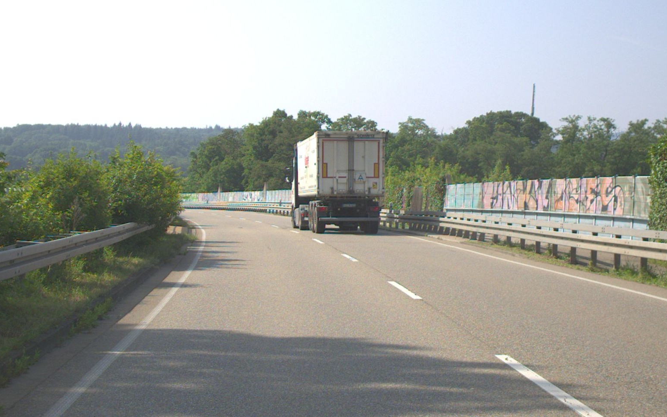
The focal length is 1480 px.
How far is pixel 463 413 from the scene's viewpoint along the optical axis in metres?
10.5

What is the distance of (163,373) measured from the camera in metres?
12.8

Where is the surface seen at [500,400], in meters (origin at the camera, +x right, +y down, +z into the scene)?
(1.27, 1.45, 11.27)

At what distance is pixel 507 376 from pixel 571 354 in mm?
2076

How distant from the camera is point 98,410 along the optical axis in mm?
10543

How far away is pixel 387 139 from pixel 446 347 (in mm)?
39672

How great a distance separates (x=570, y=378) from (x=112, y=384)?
3.86 m

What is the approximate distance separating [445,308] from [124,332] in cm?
526

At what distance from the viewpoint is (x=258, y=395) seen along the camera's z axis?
11.4 meters

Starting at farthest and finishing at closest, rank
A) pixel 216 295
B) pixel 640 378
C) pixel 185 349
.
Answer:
pixel 216 295, pixel 185 349, pixel 640 378

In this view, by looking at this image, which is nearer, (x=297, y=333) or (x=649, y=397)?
(x=649, y=397)

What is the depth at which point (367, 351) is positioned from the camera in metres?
14.7

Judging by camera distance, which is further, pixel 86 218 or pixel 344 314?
pixel 86 218

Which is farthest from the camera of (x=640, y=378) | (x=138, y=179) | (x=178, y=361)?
(x=138, y=179)

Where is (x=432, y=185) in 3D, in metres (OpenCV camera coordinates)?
(5.25, -1.23, 79.05)

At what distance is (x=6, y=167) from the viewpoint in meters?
16.8

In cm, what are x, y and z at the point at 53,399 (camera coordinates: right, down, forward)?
(-210, 142, 1108)

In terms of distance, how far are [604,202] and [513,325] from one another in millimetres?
27799

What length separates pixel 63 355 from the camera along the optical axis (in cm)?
1410

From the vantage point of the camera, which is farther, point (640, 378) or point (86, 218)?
point (86, 218)

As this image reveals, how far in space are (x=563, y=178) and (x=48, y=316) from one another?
118ft

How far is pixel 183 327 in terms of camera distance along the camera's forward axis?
17083 millimetres

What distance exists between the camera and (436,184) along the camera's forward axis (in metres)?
79.2
